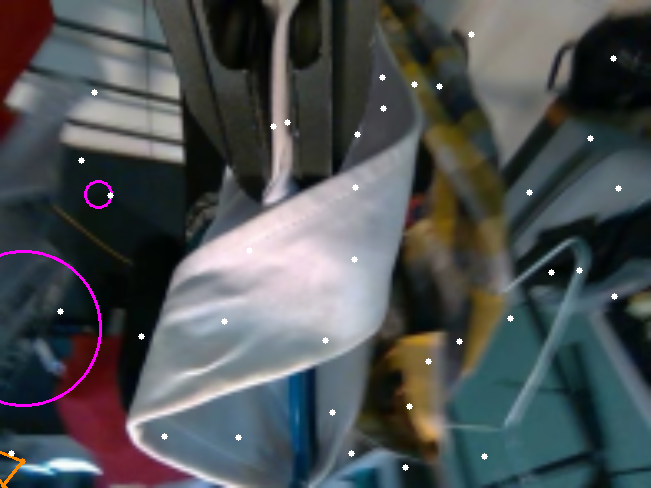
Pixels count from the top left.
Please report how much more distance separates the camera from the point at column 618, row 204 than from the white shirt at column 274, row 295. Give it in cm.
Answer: Around 73.3 cm.
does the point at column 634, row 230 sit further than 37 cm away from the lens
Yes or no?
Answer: Yes.
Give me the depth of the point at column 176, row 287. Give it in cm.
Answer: Around 9.5 cm.
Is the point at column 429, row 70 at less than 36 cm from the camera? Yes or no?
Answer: No.
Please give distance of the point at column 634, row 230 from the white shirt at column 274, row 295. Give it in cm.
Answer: Around 95.3 cm.
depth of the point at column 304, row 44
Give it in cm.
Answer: Around 6.6 cm.
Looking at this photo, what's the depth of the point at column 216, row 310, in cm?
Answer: Around 9.2 cm.
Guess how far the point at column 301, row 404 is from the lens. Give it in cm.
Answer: Around 12.3 cm.
